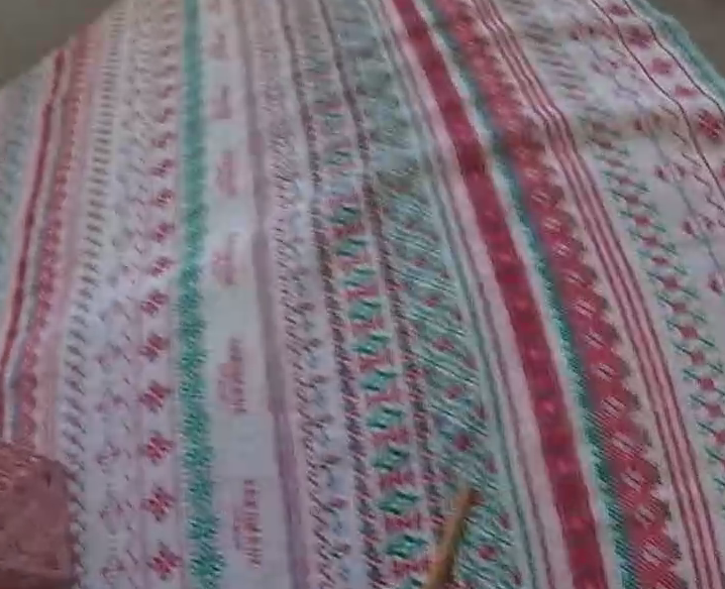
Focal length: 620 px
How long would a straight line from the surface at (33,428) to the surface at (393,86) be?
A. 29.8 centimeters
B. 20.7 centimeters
A. 29.8 centimeters
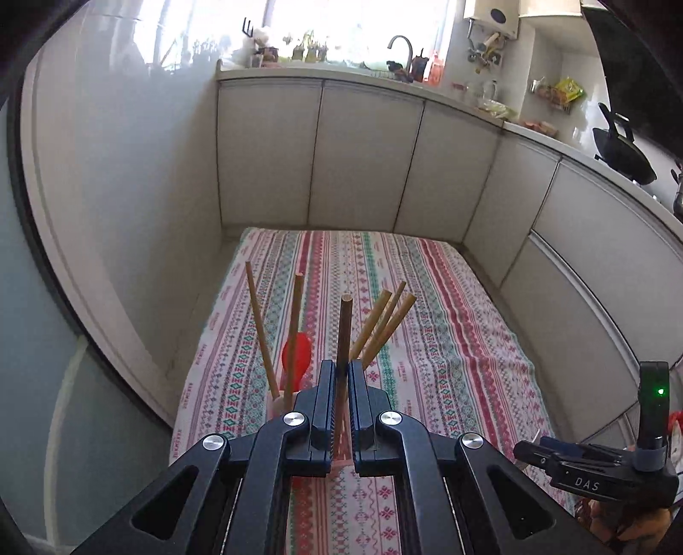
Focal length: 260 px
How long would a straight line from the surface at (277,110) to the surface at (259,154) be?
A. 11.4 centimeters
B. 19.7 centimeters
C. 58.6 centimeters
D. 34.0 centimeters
B. 19.7 centimeters
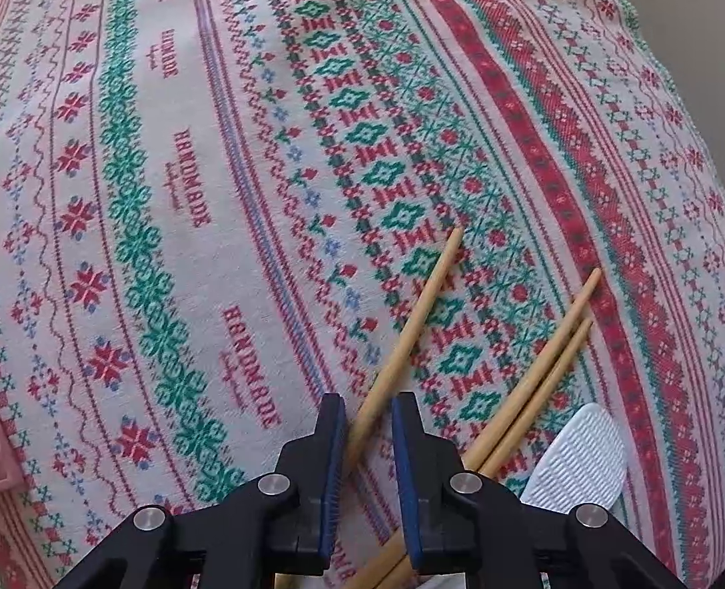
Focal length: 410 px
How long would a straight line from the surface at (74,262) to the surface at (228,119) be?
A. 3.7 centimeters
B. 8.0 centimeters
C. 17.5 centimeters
B. 8.0 centimeters
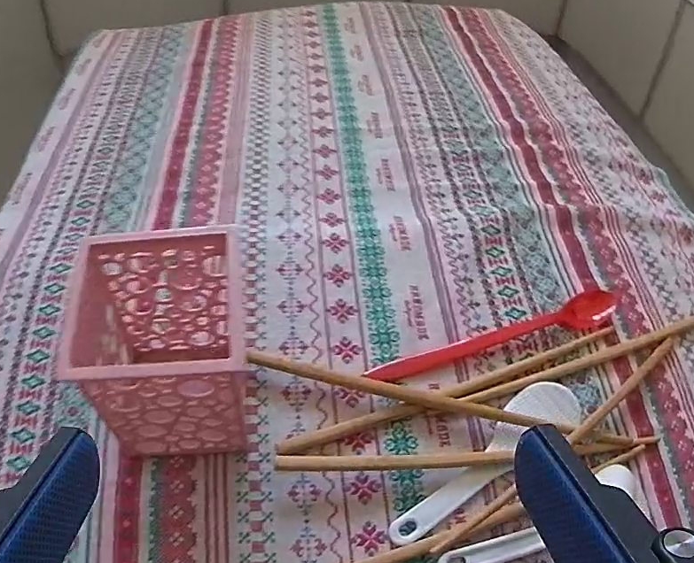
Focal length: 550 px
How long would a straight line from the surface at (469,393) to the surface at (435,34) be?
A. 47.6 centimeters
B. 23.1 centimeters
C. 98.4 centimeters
A. 47.6 centimeters
